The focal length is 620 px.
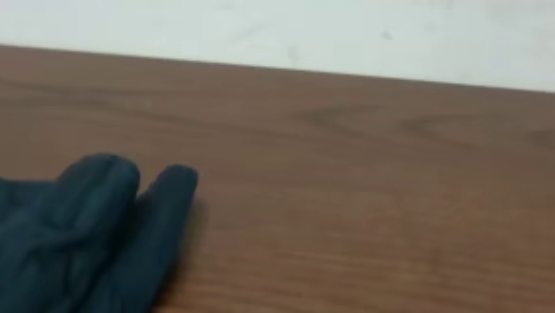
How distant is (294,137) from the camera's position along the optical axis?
1.648 ft

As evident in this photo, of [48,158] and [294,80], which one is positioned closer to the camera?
[48,158]

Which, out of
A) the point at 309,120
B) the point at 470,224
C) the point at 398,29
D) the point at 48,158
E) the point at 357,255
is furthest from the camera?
the point at 398,29

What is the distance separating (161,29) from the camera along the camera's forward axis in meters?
0.622

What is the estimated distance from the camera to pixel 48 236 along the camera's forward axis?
11.61 inches

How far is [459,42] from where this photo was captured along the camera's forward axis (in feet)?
1.913

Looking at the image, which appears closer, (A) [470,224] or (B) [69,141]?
(A) [470,224]

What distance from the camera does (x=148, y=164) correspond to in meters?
0.464

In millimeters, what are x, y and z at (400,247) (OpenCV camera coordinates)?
(78, 58, 382)

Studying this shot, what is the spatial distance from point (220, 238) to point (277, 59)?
274mm

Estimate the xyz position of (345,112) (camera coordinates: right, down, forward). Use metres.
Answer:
(0.061, -0.038, 0.542)

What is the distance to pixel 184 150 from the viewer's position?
1.581 ft

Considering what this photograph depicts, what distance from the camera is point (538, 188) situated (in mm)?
443

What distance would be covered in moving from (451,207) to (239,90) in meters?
0.242

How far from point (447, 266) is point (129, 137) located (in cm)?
26.6

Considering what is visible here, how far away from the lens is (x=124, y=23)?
624 millimetres

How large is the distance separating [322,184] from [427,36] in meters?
0.225

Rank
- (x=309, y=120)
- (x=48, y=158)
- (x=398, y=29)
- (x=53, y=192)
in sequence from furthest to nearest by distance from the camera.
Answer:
1. (x=398, y=29)
2. (x=309, y=120)
3. (x=48, y=158)
4. (x=53, y=192)

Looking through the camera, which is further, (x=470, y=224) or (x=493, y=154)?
(x=493, y=154)

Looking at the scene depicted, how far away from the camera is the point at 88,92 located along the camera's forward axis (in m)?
0.566

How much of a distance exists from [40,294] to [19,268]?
0.014 m

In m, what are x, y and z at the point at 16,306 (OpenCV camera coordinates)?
(-0.106, 0.062, 0.269)

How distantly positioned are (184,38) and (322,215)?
0.939 feet
